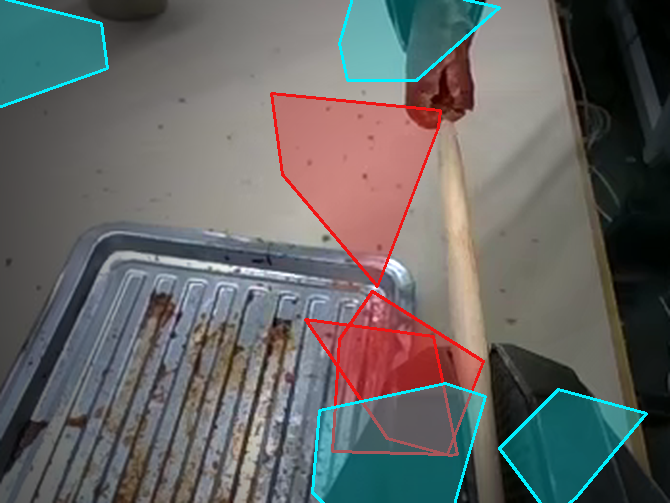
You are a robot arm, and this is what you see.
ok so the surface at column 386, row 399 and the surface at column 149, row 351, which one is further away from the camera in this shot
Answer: It would be the surface at column 149, row 351.
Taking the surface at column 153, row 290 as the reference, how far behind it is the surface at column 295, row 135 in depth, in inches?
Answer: It's 3.2 inches deeper.
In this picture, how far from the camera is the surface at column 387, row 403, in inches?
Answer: 3.1 inches or so.
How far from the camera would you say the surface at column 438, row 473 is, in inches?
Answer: I'd say 2.6 inches.
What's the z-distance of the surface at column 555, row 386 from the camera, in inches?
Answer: Looks like 3.0 inches.
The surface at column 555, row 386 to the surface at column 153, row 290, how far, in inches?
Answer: Estimated: 9.9 inches.
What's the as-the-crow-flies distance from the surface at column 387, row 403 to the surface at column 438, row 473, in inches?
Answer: Somewhere around 0.5 inches.
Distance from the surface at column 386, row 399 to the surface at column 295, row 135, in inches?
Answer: Looks like 12.7 inches.
